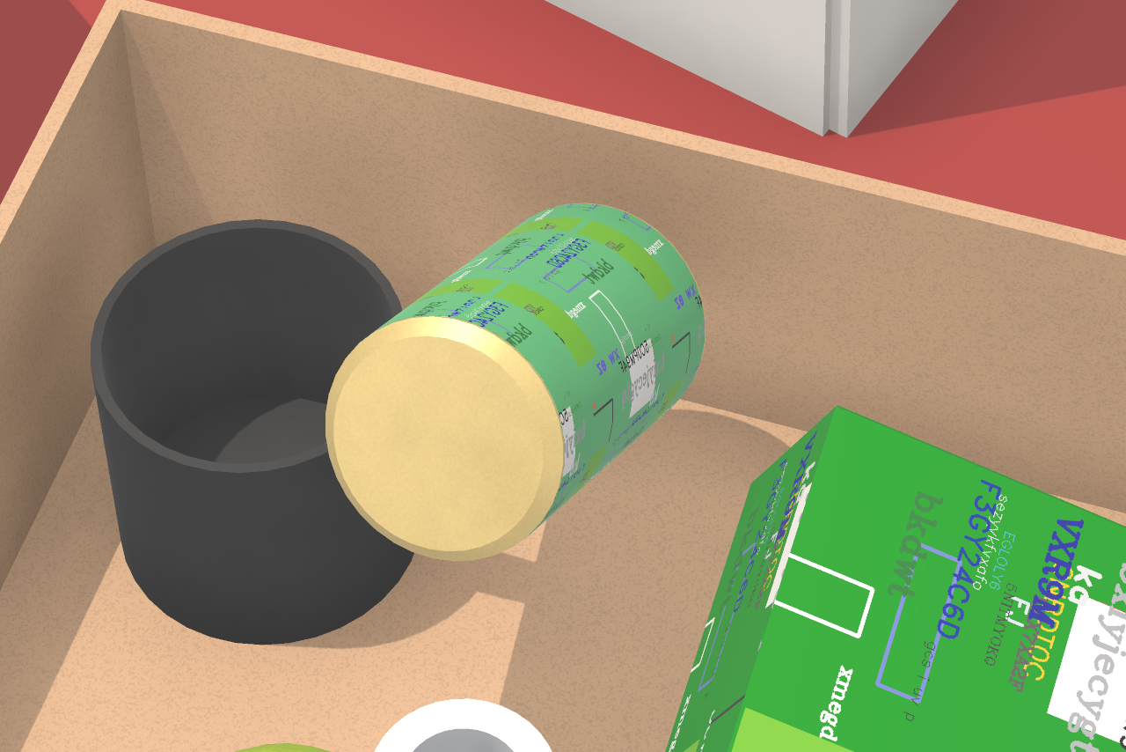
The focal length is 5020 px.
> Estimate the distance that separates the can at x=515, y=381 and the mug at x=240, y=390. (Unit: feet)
0.7 ft.
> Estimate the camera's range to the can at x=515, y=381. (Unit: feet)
4.2 ft.
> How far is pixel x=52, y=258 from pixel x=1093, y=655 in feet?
1.1 ft.
